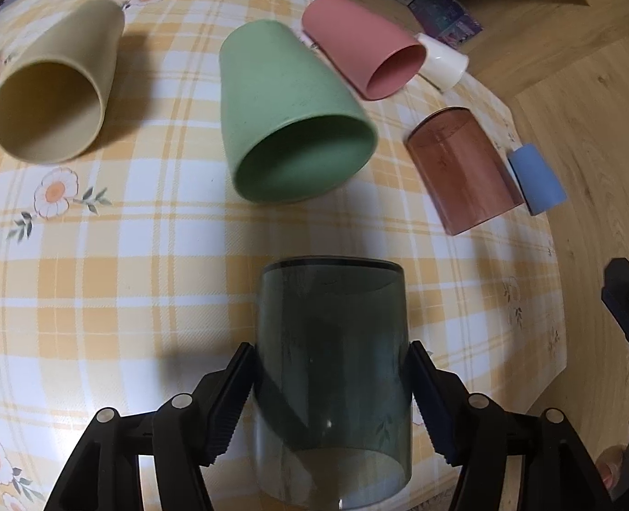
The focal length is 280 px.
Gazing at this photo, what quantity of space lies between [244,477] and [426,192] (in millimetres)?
242

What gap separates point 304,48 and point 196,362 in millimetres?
169

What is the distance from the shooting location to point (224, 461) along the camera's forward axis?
0.11 metres

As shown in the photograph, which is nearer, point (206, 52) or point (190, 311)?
point (190, 311)

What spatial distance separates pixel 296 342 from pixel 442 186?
0.567 feet

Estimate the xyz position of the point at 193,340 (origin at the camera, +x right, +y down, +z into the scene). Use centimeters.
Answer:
(-5.8, 4.0, 12.1)

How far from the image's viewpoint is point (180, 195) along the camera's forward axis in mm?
135

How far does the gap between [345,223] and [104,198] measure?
14.3 cm

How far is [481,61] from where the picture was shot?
1.323ft

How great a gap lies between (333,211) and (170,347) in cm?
12.2

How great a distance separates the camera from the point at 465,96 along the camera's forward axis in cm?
35.5

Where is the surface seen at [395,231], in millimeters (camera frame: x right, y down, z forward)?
(57, -18, 194)

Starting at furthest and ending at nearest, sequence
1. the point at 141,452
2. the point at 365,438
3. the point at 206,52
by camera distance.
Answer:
the point at 206,52, the point at 365,438, the point at 141,452

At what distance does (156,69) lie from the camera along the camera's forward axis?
0.471 ft

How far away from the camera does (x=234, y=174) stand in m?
0.11

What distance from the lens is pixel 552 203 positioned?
0.31m

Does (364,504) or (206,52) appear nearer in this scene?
(364,504)

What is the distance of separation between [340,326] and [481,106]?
0.49 meters

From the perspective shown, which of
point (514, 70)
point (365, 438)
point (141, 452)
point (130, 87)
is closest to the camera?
point (141, 452)

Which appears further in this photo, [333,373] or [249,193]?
[249,193]

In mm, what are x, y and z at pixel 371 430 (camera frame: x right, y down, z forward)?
(18, 57, 78)

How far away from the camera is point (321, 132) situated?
0.15 meters

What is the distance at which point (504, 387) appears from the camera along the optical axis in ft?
0.71
